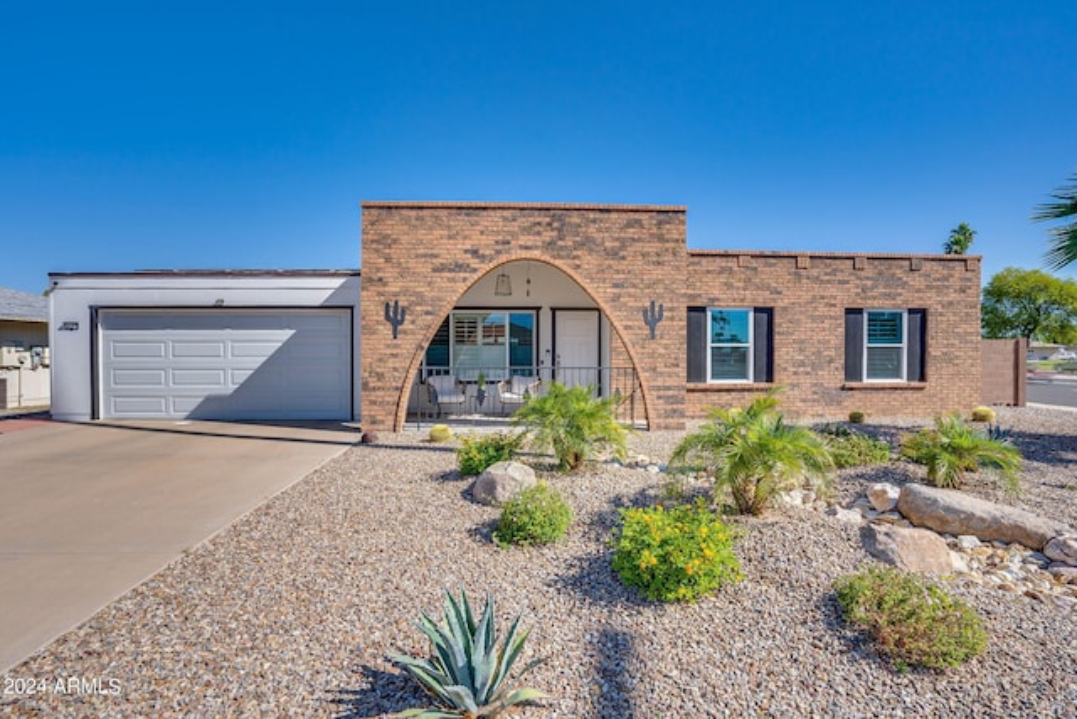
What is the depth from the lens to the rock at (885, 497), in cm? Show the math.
Opposite edges: (866, 495), (899, 495)
Real size across the line of sight: about 32.7 cm
Size in the image = 899 - 866 = 33 px
Focal length: about 490 px
Distance from the camera = focal length * real size / size in the image = 490 * 32.7 / 33 = 485.5 cm
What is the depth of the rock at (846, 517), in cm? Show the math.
Opposite edges: (825, 512), (863, 518)
Real size across the line of sight: about 36.5 cm
Size in the image = sqrt((863 - 825)^2 + (518 - 512)^2) = 38 px
Distance from the camera = focal length * real size / size in the image = 490 * 36.5 / 38 = 470.7 cm
